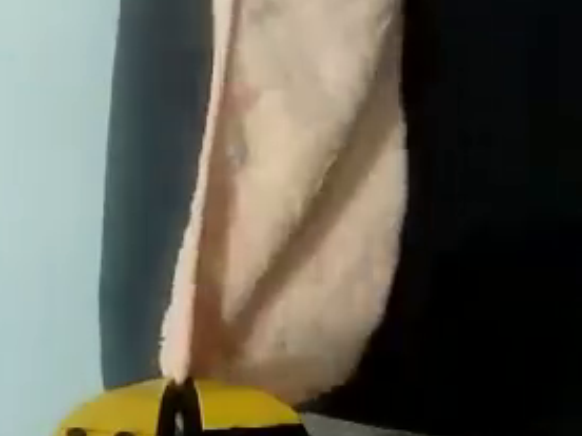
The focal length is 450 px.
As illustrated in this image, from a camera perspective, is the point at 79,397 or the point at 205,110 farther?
the point at 79,397

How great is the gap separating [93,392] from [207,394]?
59.1 centimetres

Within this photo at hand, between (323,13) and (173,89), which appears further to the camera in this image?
(173,89)

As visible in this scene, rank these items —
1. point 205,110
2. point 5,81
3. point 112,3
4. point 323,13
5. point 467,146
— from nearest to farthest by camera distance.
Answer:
point 323,13 < point 467,146 < point 205,110 < point 5,81 < point 112,3

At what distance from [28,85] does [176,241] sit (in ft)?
1.099

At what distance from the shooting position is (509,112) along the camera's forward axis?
0.611 ft

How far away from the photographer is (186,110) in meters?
0.414

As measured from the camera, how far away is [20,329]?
20.18 inches

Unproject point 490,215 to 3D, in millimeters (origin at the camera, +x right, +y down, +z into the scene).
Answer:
(95, 1, 196)

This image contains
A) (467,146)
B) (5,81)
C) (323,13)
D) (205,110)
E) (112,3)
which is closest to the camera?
(323,13)

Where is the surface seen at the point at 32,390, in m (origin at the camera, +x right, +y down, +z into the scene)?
(-0.347, 0.256, 0.520)

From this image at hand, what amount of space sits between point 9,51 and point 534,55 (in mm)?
614

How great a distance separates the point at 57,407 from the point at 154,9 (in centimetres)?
57.2

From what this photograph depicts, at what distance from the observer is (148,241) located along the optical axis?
47.0 centimetres

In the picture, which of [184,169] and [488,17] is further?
[184,169]

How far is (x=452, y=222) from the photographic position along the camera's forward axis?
0.694 feet

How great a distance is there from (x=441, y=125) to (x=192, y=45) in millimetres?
286

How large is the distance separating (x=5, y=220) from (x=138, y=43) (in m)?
0.299

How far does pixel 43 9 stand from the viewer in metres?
0.524

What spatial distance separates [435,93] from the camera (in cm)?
21.4

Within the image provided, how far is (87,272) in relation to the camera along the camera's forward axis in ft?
1.922

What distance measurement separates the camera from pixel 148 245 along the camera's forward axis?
47.0cm

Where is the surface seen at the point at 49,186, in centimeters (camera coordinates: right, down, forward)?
(-32.8, -4.1, 54.5)
